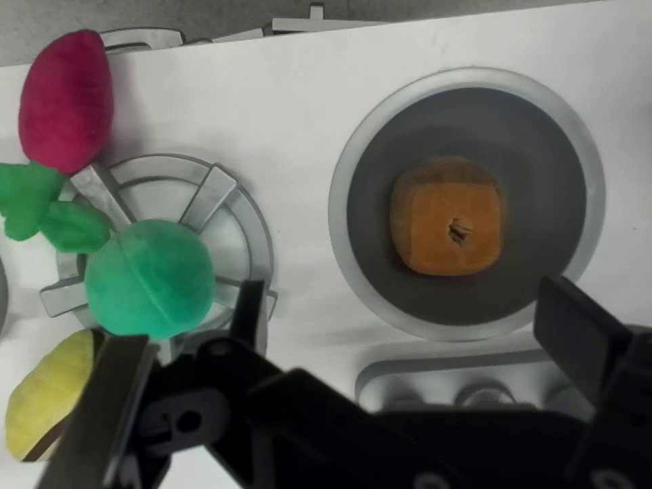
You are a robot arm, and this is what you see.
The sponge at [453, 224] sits 0.31 meters from the camera.
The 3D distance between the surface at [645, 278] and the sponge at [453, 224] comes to 0.13 meters.
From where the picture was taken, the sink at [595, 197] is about 0.30 meters away.
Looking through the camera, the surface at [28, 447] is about 0.30 meters away.
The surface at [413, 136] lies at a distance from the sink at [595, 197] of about 0.11 meters.
